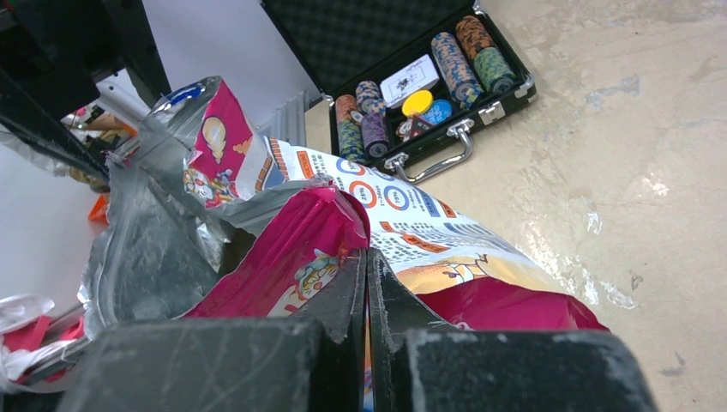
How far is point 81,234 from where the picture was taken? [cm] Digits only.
258.8
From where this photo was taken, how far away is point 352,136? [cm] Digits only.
57.7
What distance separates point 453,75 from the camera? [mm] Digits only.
513
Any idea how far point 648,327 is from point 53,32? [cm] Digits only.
46.4
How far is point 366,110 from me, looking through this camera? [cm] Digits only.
60.8
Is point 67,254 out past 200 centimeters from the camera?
Yes.
